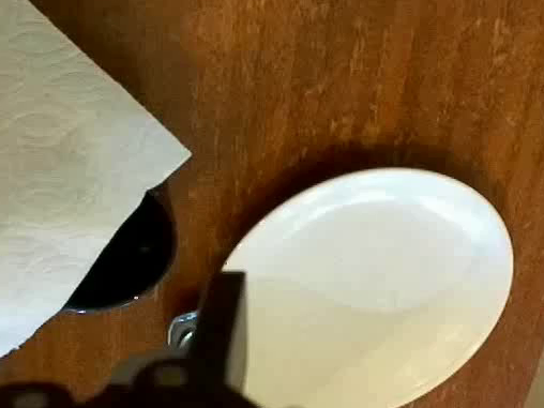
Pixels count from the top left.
**Question:** Tell me the distance from the camera to point (371, 176). Report lengths in mm. A rough figure will do.
**Answer:** 493 mm

**Question:** Between point (284, 396) and point (371, 176), how far is it? Report lengths in mm. A rough figure will do.
**Answer:** 186 mm

**Question:** How much distance separates the camera from point (223, 278)? Report lengths in mm. A rough figure will do.
**Answer:** 151 mm

**Question:** Please report the distance between the lens and point (58, 285). Report lengths in mm. A rough figure will do.
**Answer:** 392 mm

**Question:** Of point (284, 396) and point (25, 205), which one is farther from the camera?
**Answer:** point (284, 396)

